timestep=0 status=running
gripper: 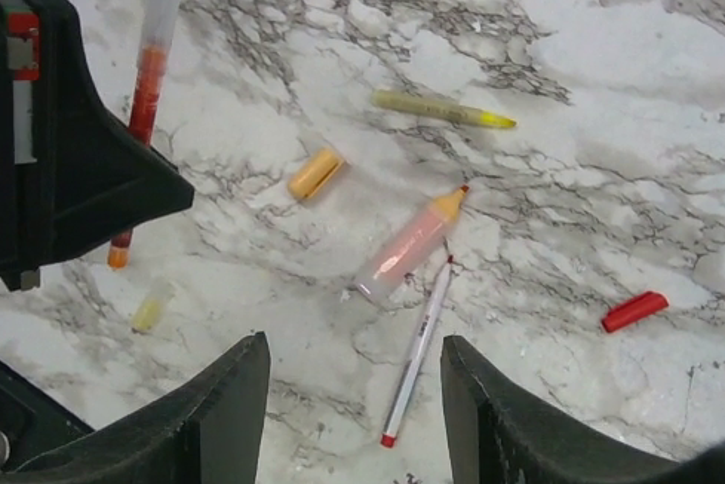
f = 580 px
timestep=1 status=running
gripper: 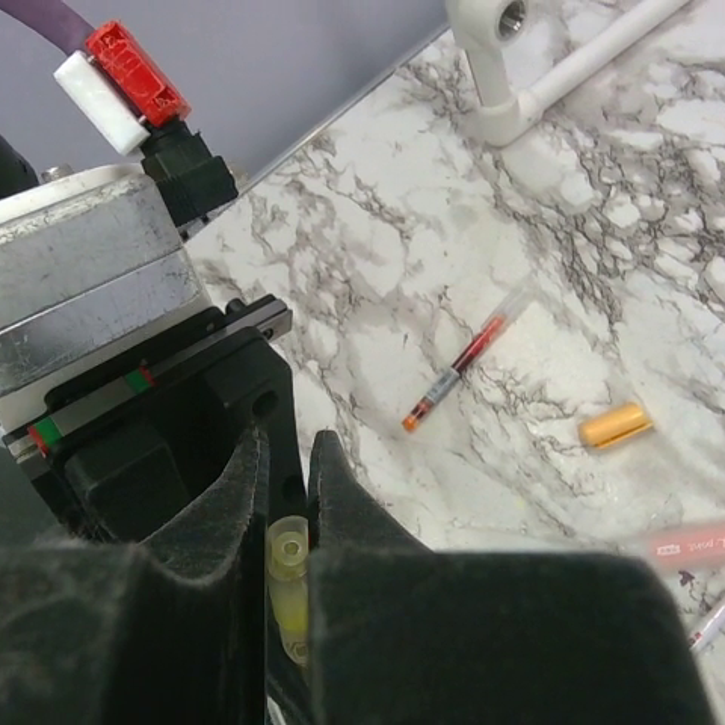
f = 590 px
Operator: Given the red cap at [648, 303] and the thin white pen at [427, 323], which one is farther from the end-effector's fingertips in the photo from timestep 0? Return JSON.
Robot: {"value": "red cap"}
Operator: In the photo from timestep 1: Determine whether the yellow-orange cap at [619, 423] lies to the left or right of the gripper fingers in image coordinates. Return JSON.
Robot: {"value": "right"}
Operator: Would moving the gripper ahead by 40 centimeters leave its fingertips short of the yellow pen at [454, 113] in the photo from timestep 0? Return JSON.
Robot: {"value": false}
